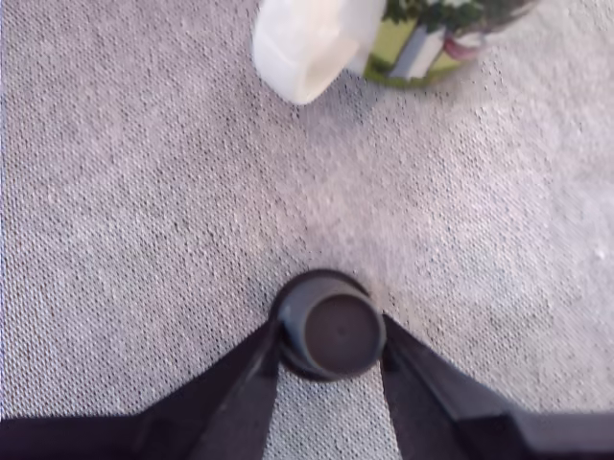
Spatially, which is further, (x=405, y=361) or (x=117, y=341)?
(x=117, y=341)

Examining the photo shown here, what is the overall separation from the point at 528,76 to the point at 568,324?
9.4 centimetres

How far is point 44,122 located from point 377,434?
0.157 meters

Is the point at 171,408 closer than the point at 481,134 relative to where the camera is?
Yes

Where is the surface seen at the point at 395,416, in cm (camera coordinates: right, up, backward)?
(2.2, -4.8, -11.0)

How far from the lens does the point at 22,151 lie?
14.7 cm

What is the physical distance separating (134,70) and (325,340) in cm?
11.4

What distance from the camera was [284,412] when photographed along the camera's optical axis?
0.150 m

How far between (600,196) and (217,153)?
143mm

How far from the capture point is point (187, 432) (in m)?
0.068

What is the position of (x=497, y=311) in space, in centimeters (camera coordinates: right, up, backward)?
(6.8, -3.0, -15.8)

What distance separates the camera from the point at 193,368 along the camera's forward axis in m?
0.148

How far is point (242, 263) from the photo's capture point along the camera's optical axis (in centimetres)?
15.1

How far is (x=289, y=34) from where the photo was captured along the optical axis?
0.100 meters

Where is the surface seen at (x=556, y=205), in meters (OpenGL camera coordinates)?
(0.092, 0.009, -0.162)

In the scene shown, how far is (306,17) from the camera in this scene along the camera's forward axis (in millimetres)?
97

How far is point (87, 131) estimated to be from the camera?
149mm

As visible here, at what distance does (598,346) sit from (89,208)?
18.8cm

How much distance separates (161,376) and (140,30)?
120mm

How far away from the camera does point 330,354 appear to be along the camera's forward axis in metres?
0.110
